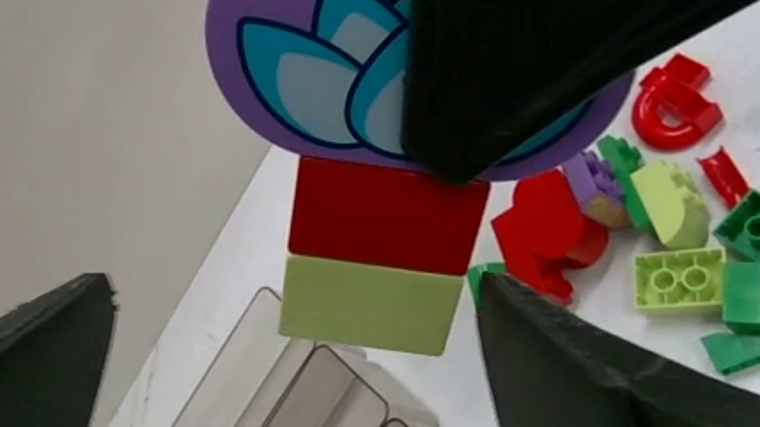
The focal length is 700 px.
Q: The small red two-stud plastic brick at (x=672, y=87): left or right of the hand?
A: My answer: right.
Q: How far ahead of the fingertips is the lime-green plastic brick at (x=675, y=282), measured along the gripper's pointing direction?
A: Something like 124 millimetres.
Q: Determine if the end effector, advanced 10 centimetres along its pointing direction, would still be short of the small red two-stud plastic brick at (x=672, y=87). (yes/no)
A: Yes.
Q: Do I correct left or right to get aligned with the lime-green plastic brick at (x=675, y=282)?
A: Hmm, right.
